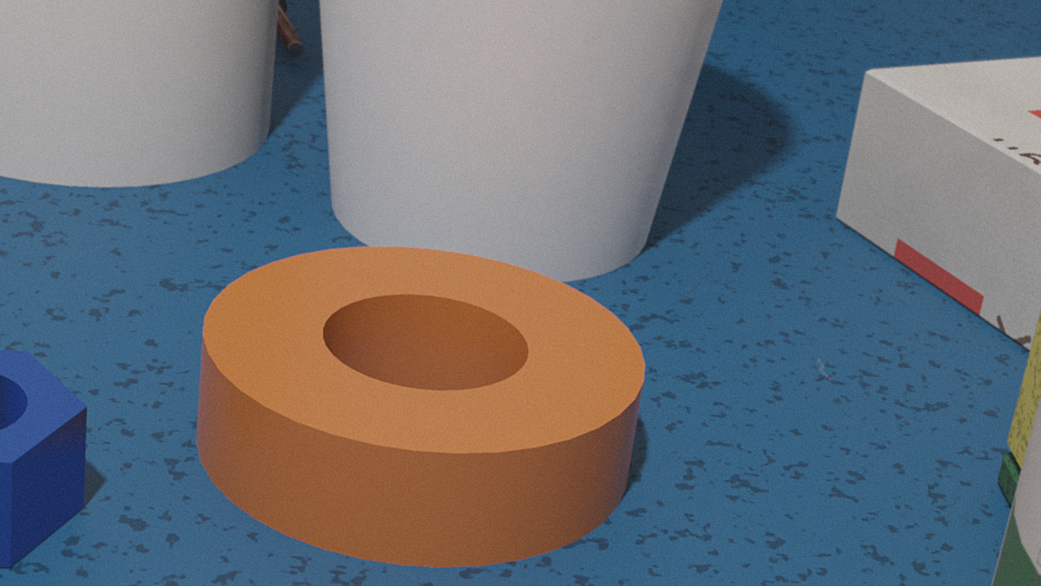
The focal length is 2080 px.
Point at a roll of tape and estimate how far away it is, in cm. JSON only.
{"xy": [409, 445], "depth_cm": 29.2}
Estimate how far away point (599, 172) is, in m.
0.381
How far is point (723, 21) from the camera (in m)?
0.551
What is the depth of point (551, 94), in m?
0.367
